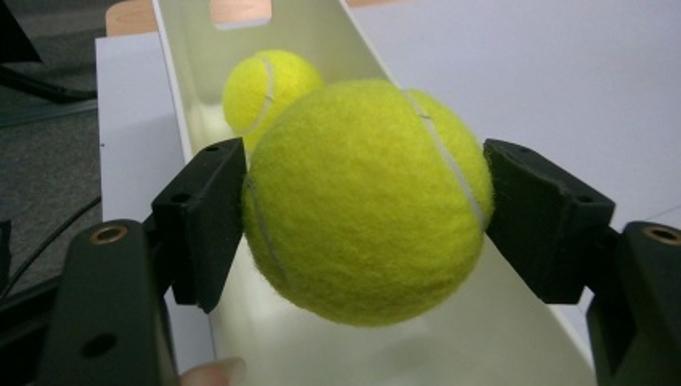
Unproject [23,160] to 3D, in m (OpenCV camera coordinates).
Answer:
(-0.916, -0.096, 0.998)

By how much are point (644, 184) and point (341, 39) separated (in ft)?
0.83

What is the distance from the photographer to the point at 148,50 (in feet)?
1.00

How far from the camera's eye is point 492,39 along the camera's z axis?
1.165ft

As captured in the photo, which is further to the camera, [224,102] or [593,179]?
[593,179]

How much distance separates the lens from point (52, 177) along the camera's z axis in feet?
3.20

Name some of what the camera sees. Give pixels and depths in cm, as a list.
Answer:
- ball (365, 200): 7.9 cm

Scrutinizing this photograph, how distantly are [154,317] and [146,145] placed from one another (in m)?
0.23

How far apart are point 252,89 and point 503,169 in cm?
14.6

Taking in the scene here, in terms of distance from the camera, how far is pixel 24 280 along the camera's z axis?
2.725ft

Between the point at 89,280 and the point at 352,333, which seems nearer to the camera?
the point at 89,280

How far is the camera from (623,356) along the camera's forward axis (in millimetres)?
64

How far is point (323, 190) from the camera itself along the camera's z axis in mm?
80

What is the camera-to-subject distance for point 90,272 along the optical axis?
2.44 inches

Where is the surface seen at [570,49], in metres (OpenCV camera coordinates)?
(0.238, -0.149, 0.357)

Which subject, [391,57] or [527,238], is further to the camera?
[391,57]

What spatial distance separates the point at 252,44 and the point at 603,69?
0.33 m

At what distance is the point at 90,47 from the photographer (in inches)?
51.67
